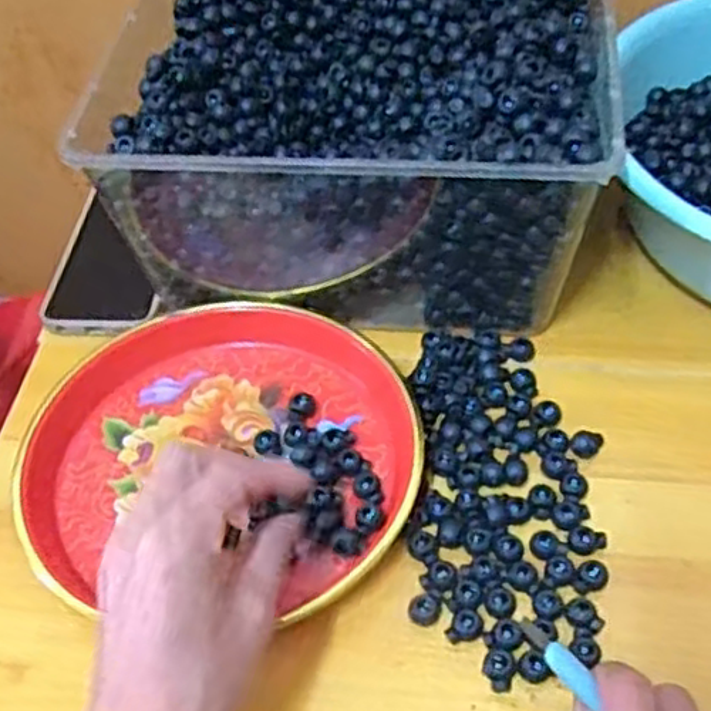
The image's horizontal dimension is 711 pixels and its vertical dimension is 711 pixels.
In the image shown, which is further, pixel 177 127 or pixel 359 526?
pixel 177 127

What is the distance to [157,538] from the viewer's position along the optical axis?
339 mm

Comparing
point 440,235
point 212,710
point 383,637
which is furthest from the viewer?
point 440,235

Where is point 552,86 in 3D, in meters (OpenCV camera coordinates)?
(0.107, -0.146, 0.490)

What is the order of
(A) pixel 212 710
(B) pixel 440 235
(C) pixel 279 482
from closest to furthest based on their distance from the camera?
(A) pixel 212 710
(C) pixel 279 482
(B) pixel 440 235

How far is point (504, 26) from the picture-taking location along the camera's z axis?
0.538 m

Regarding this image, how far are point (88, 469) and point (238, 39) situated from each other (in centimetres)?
30.0

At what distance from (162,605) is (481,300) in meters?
0.282

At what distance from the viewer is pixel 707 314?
552mm

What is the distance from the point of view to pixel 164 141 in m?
0.515

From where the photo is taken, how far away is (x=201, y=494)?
358mm

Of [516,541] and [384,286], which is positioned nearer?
[516,541]

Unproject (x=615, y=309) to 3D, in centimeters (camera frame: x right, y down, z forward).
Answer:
(16.3, -2.9, 55.8)

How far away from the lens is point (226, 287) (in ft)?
1.800

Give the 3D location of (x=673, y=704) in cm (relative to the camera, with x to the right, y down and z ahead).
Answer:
(13.0, 14.3, 35.4)

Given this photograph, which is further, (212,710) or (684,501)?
(684,501)

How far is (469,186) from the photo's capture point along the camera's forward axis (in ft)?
1.499

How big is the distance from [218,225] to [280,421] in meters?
0.117

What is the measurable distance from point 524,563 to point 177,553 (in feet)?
0.633

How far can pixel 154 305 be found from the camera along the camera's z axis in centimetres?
57.8

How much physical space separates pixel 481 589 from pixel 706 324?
0.233 metres

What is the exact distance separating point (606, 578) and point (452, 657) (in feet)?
0.292

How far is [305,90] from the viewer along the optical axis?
0.594m
